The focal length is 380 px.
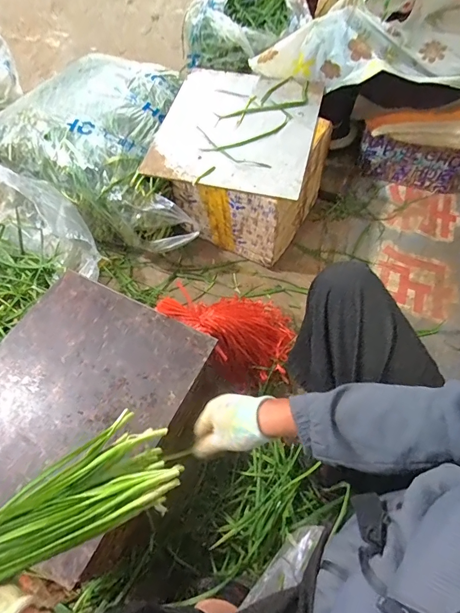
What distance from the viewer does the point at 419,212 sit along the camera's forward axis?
4.172 ft

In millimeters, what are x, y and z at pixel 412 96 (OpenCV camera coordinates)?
(512, -590, 1057)

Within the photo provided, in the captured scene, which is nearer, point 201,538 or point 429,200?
point 201,538

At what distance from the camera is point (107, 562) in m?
0.752

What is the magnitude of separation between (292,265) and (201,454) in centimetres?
76.9

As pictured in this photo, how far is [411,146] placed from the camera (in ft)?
3.861

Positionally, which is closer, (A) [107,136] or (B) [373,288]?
(B) [373,288]

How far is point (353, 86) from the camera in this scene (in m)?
1.044

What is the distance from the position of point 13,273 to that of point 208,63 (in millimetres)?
840

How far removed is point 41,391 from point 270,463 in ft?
1.575

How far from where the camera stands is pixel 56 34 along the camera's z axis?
1.635m

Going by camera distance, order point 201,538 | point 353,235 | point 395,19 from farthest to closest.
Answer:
point 353,235, point 395,19, point 201,538

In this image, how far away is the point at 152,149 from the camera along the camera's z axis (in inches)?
37.56

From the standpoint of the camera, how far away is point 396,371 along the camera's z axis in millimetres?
537

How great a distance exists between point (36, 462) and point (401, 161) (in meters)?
1.317

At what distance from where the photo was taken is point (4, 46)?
127.2 centimetres

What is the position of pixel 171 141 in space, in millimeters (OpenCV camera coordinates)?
(-149, -419, 952)

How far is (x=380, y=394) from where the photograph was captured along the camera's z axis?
1.469ft

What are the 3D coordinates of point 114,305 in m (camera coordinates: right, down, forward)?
(-0.235, -0.002, 0.763)

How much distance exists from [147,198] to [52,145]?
269 millimetres

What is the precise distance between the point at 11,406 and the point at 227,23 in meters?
1.099

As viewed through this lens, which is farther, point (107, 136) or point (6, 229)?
point (6, 229)

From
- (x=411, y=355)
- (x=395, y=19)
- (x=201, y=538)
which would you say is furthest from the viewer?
(x=395, y=19)
